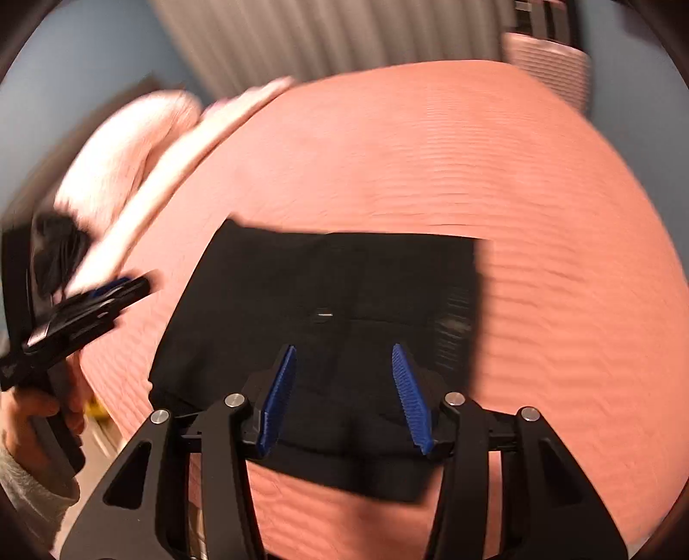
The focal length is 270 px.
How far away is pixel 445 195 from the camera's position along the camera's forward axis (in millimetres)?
312

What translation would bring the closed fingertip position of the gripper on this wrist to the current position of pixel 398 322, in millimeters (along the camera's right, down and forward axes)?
(39, -4, 67)

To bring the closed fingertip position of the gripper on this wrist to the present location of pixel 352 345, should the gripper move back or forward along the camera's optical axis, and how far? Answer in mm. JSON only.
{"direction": "forward", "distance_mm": 68}

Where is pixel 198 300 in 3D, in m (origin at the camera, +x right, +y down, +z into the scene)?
(-0.177, 0.024, 0.285)

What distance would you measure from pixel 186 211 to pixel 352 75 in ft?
2.92

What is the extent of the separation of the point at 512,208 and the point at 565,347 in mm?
180

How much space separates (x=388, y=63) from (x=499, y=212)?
5.033 ft

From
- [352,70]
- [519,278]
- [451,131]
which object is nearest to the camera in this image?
[519,278]

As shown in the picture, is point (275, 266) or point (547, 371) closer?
point (547, 371)

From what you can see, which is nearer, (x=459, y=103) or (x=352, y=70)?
(x=459, y=103)

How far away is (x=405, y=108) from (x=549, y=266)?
502 millimetres

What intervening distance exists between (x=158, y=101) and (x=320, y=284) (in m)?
1.22

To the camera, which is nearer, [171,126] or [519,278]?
[519,278]

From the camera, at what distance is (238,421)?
0.222 feet

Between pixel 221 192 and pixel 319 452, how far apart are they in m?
0.53

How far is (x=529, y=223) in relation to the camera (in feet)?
0.82

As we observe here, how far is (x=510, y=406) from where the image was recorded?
6.28 inches

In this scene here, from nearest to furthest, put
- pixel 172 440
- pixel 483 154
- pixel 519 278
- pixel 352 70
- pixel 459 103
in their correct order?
pixel 172 440
pixel 519 278
pixel 483 154
pixel 459 103
pixel 352 70

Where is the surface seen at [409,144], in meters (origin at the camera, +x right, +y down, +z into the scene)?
(0.113, -0.235, 0.409)

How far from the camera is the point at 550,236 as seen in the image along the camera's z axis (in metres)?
0.23

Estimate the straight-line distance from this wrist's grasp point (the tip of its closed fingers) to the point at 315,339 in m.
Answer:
0.09

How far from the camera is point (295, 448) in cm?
18.2

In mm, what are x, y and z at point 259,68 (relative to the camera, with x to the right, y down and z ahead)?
(-604, -1508, 1368)

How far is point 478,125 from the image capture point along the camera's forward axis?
1.330ft

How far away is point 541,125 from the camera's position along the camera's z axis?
0.37 m

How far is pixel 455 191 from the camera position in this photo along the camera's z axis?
0.31 metres

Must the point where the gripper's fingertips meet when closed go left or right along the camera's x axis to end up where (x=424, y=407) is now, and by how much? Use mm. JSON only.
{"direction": "right", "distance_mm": 24}
